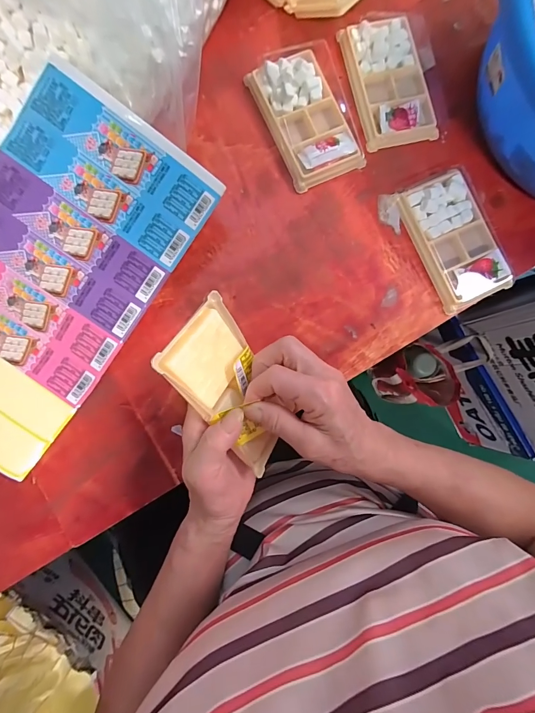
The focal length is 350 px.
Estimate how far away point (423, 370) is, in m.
0.798
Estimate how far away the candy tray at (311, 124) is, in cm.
36.2
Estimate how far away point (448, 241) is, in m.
0.353
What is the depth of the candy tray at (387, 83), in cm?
37.2
